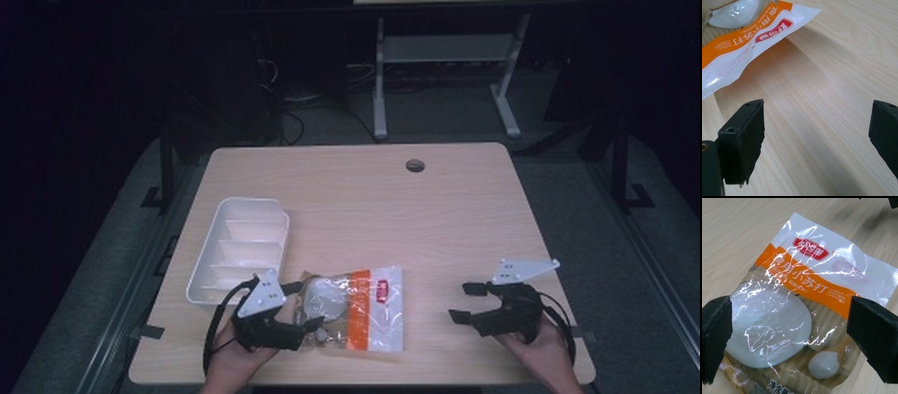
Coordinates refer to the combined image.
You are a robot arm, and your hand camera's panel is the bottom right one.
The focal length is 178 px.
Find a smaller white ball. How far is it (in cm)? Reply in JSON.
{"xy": [823, 365], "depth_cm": 14.3}
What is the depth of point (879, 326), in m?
0.076
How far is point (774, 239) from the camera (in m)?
0.222
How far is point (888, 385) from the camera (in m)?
0.154
